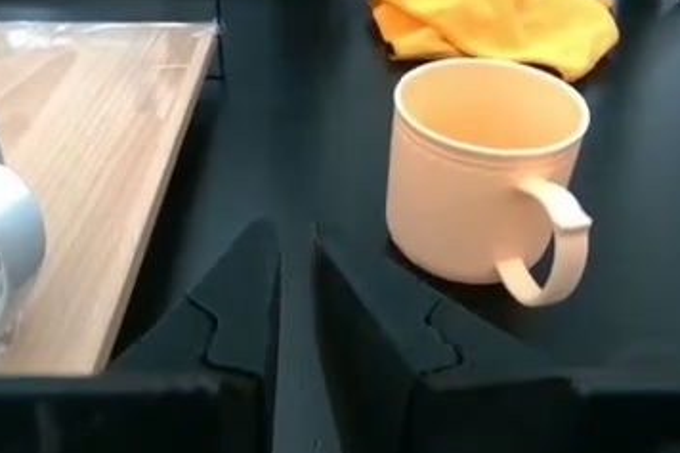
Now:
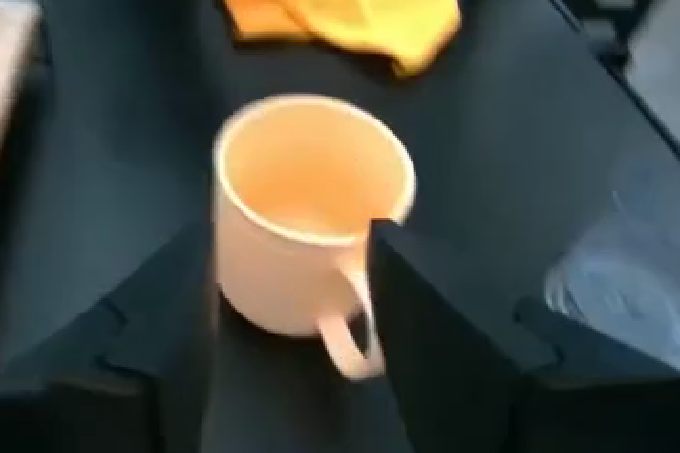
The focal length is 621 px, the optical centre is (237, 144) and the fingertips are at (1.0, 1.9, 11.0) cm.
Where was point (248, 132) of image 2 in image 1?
[419, 80]
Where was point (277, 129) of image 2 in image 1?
[448, 79]
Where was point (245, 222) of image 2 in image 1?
[421, 145]
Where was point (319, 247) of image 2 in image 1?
[501, 159]
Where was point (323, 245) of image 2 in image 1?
[505, 157]
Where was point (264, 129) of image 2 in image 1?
[435, 78]
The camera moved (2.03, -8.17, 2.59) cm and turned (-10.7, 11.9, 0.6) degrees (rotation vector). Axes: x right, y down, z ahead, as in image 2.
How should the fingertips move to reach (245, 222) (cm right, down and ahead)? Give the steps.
Same point in image 1: (421, 145)
Lens distortion: small
Without the rotation = (421, 145) rotated by (10.7, -11.9, -0.6) degrees = (288, 28)
Disparity in y = 28 − 222 = -194 px
Pixels from centre = 28 − 144 = -116 px
Depth = (focal length × move down − pixels from centre × move ahead) ÷ disparity = (621 × (-8.17) − (-116) × 2.59) ÷ (-194) = (-5073.57 − (-300.44)) ÷ (-194) = -4773.13 ÷ (-194) = 24.6 cm
Right of the camera = (x − centre x) × depth ÷ focal length = (245 − 237) × 24.6 ÷ 621 = 0.3 cm
Down from the camera = (y − centre y) × depth ÷ focal length = (222 − 144) × 24.6 ÷ 621 = 3.1 cm
From the fingertips = (right, down, depth) − fingertips = (0.3, 3.1, 24.6) − (1.0, 1.9, 11.0) = (-0.7, 1.2, 13.6) cm
Between the fingers? no
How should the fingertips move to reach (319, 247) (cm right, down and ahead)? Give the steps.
Same point in image 1: (501, 159)
Lens distortion: small
Without the rotation = (501, 159) rotated by (10.7, -11.9, -0.6) degrees = (361, 42)
Disparity in y = 42 − 247 = -205 px
Pixels from centre = 42 − 144 = -102 px
Depth = (focal length × move down − pixels from centre × move ahead) ÷ disparity = (621 × (-8.17) − (-102) × 2.59) ÷ (-205) = (-5073.57 − (-264.18)) ÷ (-205) = -4809.39 ÷ (-205) = 23.5 cm
Right of the camera = (x − centre x) × depth ÷ focal length = (319 − 237) × 23.5 ÷ 621 = 3.1 cm
Down from the camera = (y − centre y) × depth ÷ focal length = (247 − 144) × 23.5 ÷ 621 = 3.9 cm
From the fingertips = (right, down, depth) − fingertips = (3.1, 3.9, 23.5) − (1.0, 1.9, 11.0) = (2.1, 2.0, 12.5) cm
Between the fingers? no
